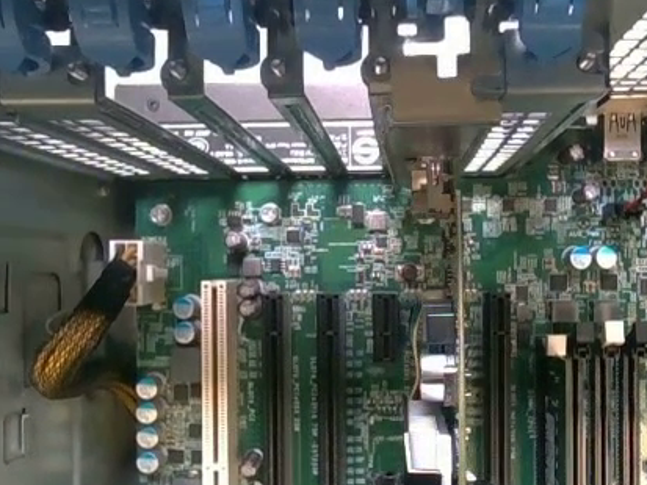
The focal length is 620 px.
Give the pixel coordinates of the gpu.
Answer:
(428, 407)

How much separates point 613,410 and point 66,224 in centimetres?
20.2

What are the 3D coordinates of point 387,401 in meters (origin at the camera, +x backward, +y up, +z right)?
(-0.227, -0.059, 0.024)

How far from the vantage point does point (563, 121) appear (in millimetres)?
143

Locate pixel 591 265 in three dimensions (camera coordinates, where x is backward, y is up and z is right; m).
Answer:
(-0.219, -0.008, 0.099)

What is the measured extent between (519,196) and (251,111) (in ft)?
0.39

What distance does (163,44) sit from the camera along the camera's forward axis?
12.7 centimetres

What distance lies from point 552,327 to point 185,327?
13.6cm

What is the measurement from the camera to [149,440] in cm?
23.1

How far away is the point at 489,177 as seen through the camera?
22.7 centimetres

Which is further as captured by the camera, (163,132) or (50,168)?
(50,168)

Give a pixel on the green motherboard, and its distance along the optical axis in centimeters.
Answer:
[340, 243], 23.2 centimeters

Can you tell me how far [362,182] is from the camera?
232mm

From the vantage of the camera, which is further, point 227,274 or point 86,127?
point 227,274

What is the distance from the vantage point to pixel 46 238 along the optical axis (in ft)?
0.65

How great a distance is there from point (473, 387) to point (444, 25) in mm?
144

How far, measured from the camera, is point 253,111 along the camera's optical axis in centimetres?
14.7

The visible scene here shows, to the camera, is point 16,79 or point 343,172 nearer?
point 16,79

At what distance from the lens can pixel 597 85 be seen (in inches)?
4.64
